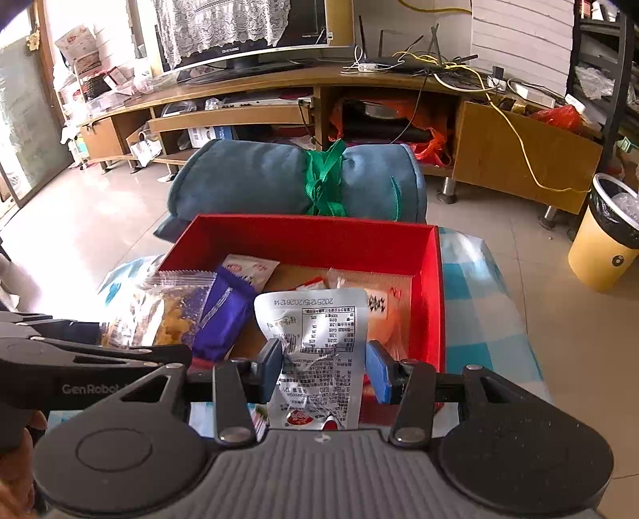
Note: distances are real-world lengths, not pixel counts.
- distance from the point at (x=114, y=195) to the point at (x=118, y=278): 1133mm.
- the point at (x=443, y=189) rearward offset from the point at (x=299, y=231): 543mm.
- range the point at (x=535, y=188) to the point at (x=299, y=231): 726mm.
